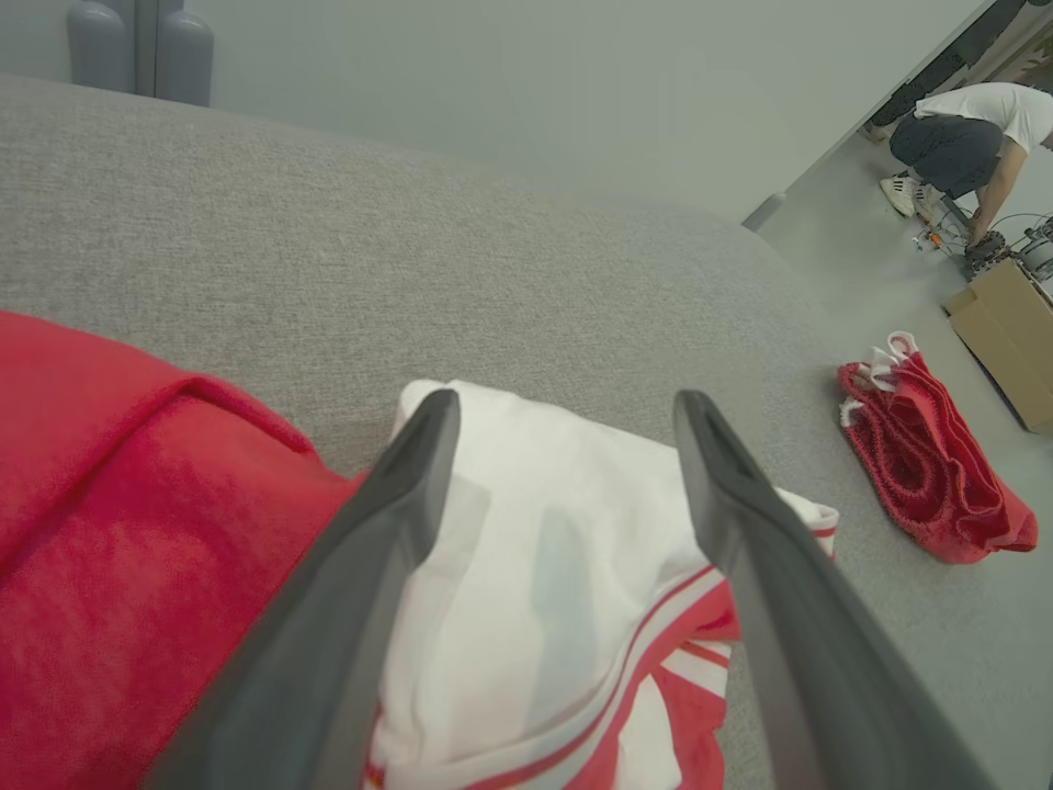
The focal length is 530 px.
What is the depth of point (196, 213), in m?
0.20
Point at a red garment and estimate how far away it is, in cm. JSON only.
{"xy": [948, 500], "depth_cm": 31.1}
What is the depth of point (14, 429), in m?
0.09
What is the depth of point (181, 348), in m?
0.16
